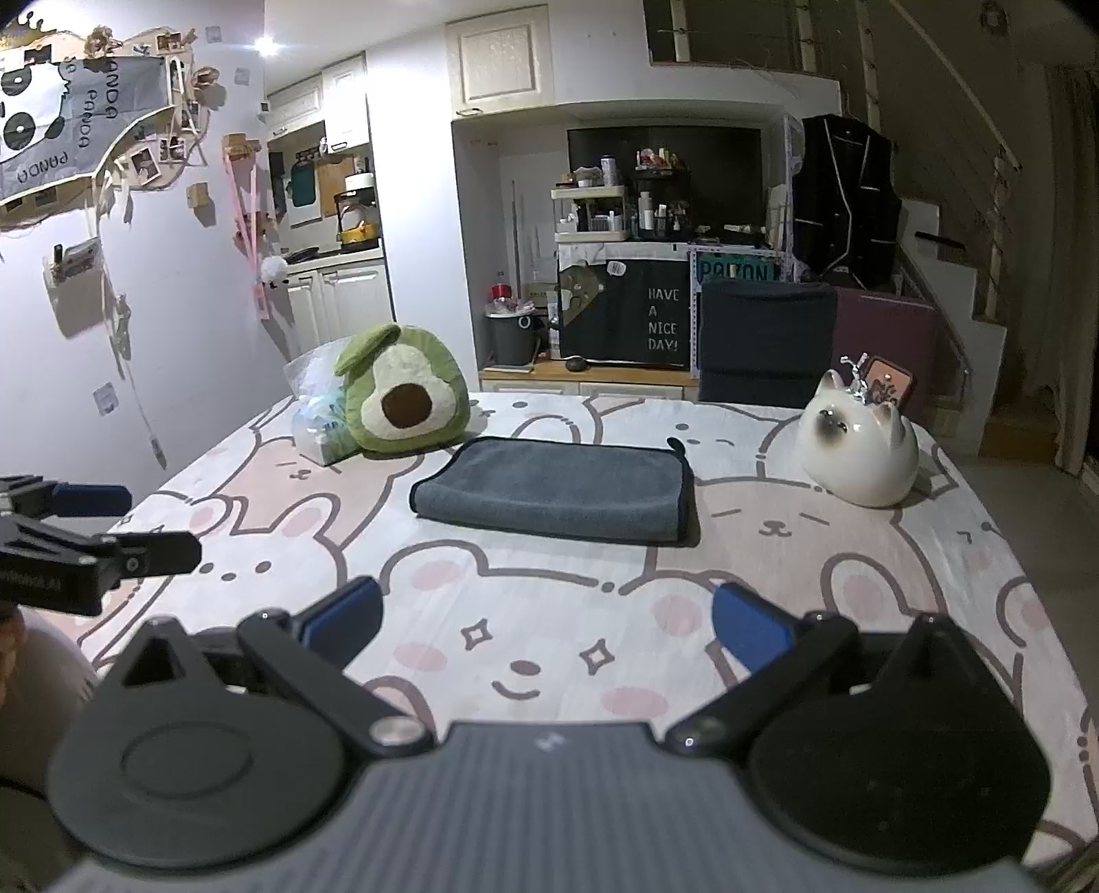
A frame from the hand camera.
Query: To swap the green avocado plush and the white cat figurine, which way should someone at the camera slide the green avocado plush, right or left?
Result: right
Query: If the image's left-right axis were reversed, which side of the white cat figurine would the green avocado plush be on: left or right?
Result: right
